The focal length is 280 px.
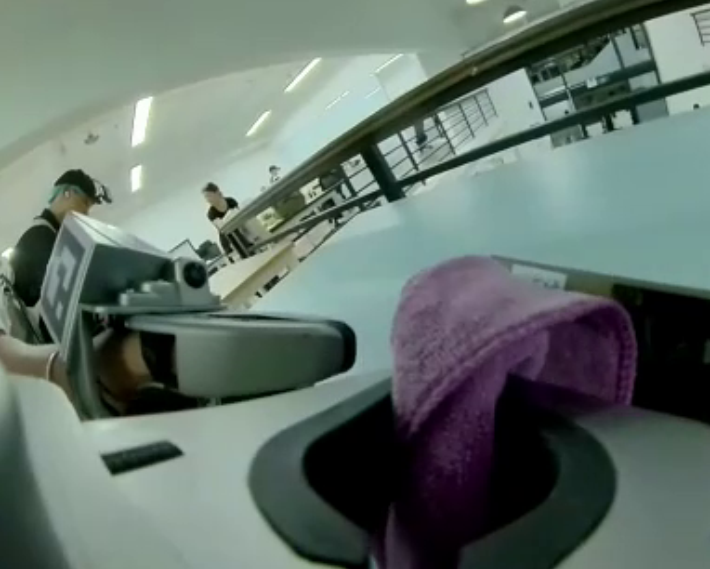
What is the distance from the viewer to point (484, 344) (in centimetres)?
6.9

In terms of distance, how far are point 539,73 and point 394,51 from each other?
4.057 m

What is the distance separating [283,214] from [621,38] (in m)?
7.370

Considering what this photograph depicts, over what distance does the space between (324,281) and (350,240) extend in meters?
0.180

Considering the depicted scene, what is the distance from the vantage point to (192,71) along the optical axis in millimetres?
1820

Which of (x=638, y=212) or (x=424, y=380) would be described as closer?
(x=424, y=380)

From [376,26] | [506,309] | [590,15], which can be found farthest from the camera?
[376,26]

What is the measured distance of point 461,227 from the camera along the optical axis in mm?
411

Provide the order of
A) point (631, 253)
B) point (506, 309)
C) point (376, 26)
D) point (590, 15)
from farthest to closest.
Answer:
1. point (376, 26)
2. point (590, 15)
3. point (631, 253)
4. point (506, 309)

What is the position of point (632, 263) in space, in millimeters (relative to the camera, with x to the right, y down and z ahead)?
(224, -6, 159)

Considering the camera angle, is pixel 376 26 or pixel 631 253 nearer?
pixel 631 253

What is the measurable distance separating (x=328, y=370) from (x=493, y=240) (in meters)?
0.290

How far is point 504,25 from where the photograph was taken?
11.550 feet

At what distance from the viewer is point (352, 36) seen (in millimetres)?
2632

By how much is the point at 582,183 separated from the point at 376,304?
0.342m

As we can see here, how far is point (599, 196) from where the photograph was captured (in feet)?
0.808

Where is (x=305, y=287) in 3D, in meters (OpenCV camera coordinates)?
(-0.103, 0.007, 0.608)

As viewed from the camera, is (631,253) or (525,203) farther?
(525,203)

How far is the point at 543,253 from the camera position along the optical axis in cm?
24.6

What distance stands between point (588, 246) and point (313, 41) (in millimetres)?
3379

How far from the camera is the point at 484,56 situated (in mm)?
456

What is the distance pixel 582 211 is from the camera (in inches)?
9.84

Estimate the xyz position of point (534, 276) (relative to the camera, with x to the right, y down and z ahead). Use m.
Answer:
(0.070, -0.001, 0.096)
